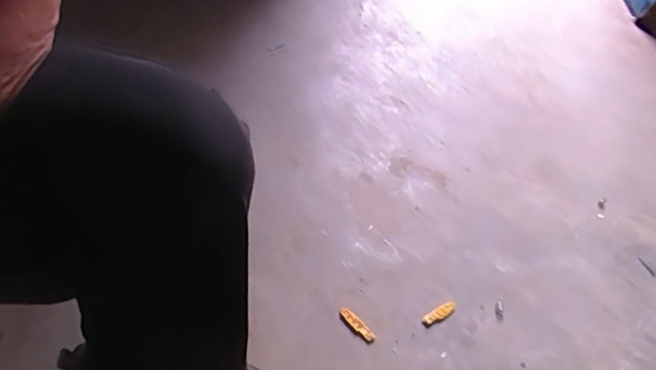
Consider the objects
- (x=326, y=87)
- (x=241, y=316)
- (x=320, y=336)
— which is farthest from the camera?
(x=326, y=87)

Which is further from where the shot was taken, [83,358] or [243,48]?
[243,48]

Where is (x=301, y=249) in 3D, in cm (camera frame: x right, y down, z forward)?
(-4.1, 10.0, 85.9)

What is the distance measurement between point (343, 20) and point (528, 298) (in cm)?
78.8

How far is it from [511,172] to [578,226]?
0.149 m

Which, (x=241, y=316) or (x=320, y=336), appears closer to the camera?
(x=241, y=316)

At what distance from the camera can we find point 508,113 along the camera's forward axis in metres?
1.084

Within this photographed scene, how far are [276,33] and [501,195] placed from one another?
0.594 m

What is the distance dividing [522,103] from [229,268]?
0.917 m

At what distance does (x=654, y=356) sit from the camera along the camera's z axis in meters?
0.780

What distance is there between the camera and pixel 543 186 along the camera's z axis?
100.4cm

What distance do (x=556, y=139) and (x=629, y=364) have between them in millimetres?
454

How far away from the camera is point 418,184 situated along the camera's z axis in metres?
0.969

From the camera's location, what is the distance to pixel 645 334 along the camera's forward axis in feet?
2.623

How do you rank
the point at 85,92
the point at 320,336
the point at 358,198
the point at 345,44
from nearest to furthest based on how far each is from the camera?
the point at 85,92
the point at 320,336
the point at 358,198
the point at 345,44

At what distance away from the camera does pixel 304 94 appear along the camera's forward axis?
43.77 inches

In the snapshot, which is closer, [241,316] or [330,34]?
[241,316]

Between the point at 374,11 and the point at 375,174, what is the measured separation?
21.77 inches

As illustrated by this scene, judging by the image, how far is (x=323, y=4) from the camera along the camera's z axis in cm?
136.8

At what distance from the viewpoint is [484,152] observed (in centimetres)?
104.1

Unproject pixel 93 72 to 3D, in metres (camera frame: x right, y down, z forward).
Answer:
(-0.156, -0.075, 0.367)

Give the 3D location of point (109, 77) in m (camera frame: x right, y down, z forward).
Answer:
(-0.145, -0.071, 0.366)

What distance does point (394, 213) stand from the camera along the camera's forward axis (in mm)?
924
